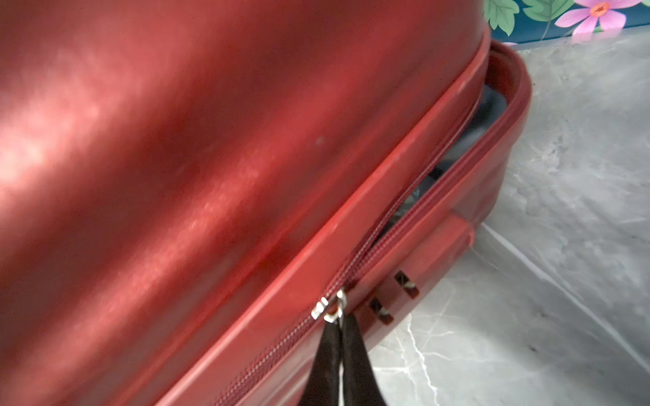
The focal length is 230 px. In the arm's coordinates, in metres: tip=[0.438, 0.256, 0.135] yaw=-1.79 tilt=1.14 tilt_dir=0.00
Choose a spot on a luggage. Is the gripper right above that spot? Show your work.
Luggage: pixel (222, 140)
Where the gripper would land: (400, 346)
Gap right in the image ≈ 0.006 m, after correcting for the viewing angle (in raw pixels, the point is left of the landing spot)
Gap up in the image ≈ 0.026 m
Image right, in the arm's axes = (cos(yaw), sin(yaw)) = (cos(-1.79), sin(-1.79)) = (-0.217, -0.976)
Image up, in the arm's axes = (-sin(yaw), cos(yaw)) = (0.976, -0.217)
Move = gap right · image right + gap up · image up = 0.006 · (-0.217, -0.976) + 0.026 · (0.976, -0.217) = (0.024, -0.011) m
Goal = tip + move = (0.438, 0.256) + (0.024, -0.011) = (0.462, 0.245) m
Length of the move = √(0.024² + (-0.011)²) = 0.026 m
Lined up (within 0.02 m)? 0.026 ≥ 0.02, so no
